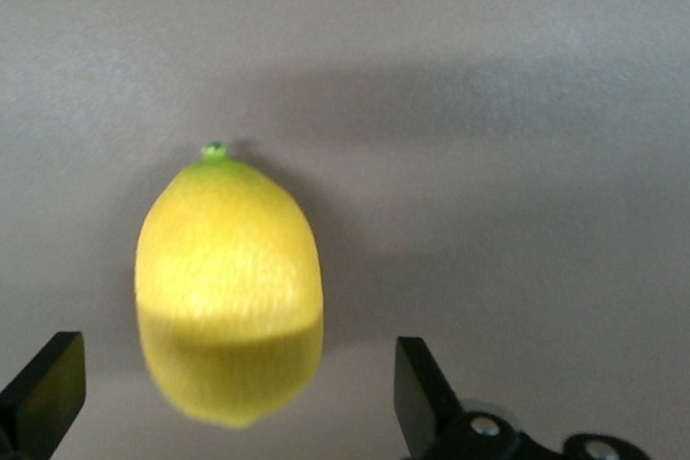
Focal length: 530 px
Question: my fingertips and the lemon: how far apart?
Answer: 1.2 inches

